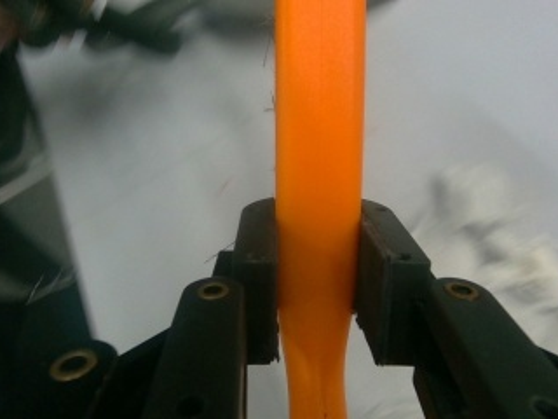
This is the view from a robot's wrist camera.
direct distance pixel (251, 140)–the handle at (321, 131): 19cm
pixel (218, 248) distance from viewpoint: 24cm
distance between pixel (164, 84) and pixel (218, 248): 16cm
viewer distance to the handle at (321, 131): 9cm
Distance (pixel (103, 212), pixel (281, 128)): 23cm
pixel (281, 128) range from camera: 9cm
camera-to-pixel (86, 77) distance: 34cm
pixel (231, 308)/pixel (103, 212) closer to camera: Pixel (231, 308)
